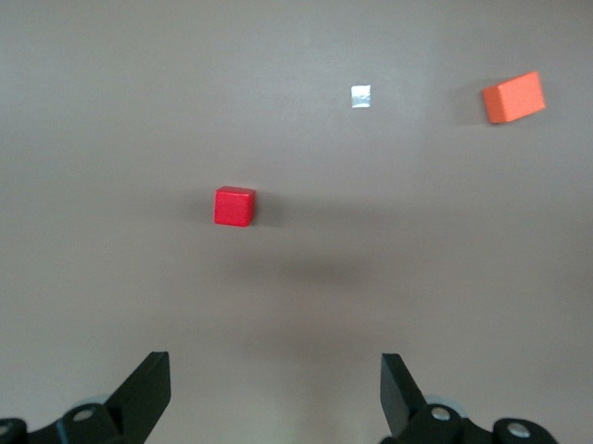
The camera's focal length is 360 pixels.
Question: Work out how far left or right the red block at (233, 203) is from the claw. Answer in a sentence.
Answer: Taken left-right from the claw, the red block at (233, 203) is located 8.1 centimeters to the left.

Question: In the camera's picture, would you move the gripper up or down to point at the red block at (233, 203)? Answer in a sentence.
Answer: Pointing the TCP at the red block at (233, 203) means moving it in the image up.

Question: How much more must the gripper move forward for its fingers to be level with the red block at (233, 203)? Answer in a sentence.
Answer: The remaining forward travel before the fingers are even with the red block at (233, 203) is 34.0 centimeters.

